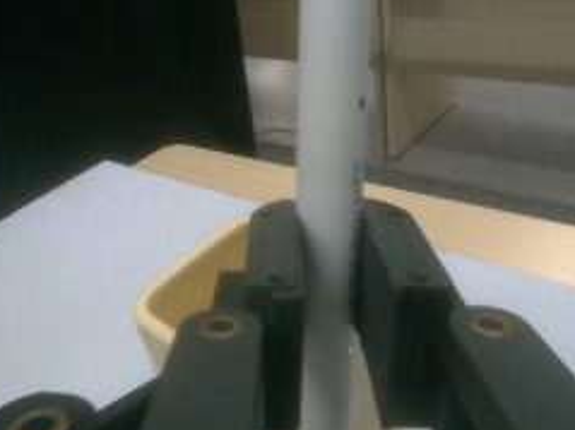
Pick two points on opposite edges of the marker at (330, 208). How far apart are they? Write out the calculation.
Actual size ≈ 1.1 cm
Endpoints: (298, 208), (360, 209)
Apparent size = √((360 − 298)² + (209 − 208)²) = 62 px
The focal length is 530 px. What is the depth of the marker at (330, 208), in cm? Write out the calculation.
Depth = focal length × actual size / apparent size = 530 × 1.1 / 62 = 9.4 cm
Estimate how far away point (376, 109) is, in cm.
181.3
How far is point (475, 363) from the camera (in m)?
0.062
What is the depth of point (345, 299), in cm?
9.7
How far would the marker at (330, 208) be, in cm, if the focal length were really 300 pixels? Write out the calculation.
Depth = focal length × actual size / apparent size = 300 × 1.1 / 62 = 5.3 cm
